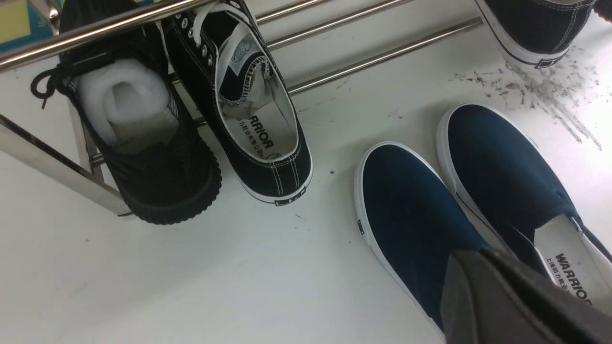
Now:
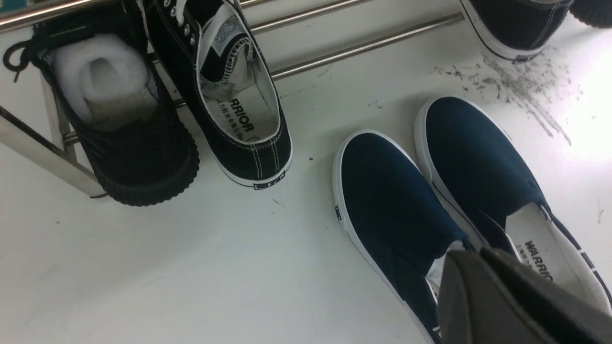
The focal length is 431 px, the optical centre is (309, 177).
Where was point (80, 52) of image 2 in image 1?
[103, 77]
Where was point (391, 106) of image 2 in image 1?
[411, 116]
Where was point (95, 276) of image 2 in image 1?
[123, 294]
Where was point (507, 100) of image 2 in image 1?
[531, 105]
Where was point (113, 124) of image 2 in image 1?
[136, 146]
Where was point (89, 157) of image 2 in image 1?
[115, 178]
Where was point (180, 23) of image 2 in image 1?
[197, 44]
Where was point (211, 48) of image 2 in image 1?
[229, 67]
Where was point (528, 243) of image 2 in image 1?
[558, 256]
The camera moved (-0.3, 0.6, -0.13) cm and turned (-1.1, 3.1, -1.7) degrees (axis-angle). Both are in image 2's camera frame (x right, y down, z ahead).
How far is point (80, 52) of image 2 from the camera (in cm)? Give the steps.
Same point in image 1: (103, 77)
Lens distortion: small
Without the rotation = (103, 77) rotated by (1.1, -3.1, 1.7) degrees = (76, 59)
Shift in y = 59 - 52 = 7 px, too small to triangulate
Depth ≈ 34.1 cm
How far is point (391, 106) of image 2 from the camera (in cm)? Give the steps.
Same point in image 1: (411, 116)
Lens distortion: small
Without the rotation = (411, 116) rotated by (1.1, -3.1, 1.7) degrees = (389, 111)
Shift in y = 111 - 106 = 5 px, too small to triangulate
Depth ≈ 54.7 cm
